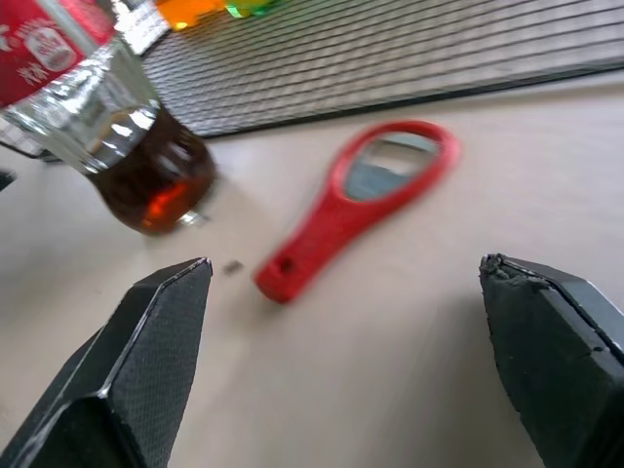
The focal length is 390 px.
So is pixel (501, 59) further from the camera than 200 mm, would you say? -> Nope
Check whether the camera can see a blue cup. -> Nope
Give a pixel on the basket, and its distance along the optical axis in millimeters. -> (390, 60), 182 mm
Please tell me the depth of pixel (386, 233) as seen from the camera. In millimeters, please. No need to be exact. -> I'd estimate 125 mm.
